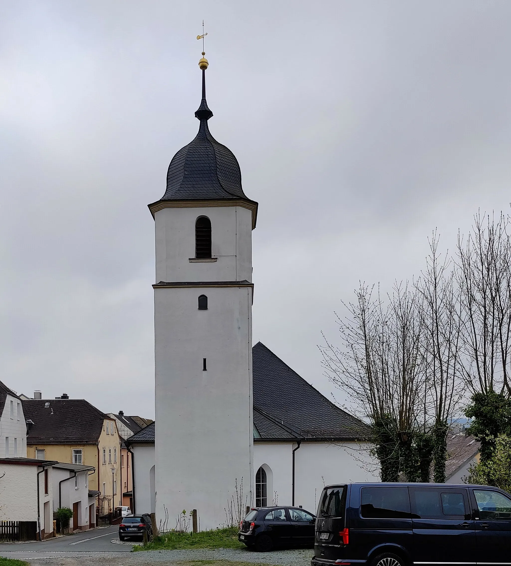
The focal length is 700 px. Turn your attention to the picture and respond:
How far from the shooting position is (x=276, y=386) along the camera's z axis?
3028cm

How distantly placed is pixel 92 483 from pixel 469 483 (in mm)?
36521

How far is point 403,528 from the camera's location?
10805mm

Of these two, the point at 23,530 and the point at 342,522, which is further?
the point at 23,530

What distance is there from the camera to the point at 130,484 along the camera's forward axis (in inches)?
2566

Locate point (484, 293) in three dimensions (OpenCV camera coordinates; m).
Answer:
(6.18, 0.29, 19.06)

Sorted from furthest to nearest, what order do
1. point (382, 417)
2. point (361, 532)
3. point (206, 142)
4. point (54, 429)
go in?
point (54, 429) > point (206, 142) > point (382, 417) > point (361, 532)

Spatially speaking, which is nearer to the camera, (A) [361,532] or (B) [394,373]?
(A) [361,532]

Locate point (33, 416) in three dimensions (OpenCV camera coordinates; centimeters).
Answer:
(-1634, 984, 5194)

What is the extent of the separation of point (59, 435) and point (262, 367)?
24.6 m

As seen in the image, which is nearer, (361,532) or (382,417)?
(361,532)

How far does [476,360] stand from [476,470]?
295 cm

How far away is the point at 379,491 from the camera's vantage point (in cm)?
1093

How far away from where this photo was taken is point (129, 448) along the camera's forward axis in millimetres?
26828

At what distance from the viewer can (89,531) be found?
135 feet

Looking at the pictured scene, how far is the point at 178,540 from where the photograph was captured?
1933 centimetres

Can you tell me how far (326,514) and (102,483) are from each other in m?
43.0

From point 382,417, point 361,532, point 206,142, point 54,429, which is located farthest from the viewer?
point 54,429

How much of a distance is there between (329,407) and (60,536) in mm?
15880

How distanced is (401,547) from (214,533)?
426 inches

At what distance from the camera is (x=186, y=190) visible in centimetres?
2467

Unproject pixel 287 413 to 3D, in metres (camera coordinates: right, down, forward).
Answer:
(1.29, 5.33, 28.84)

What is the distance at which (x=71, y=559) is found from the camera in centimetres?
1705
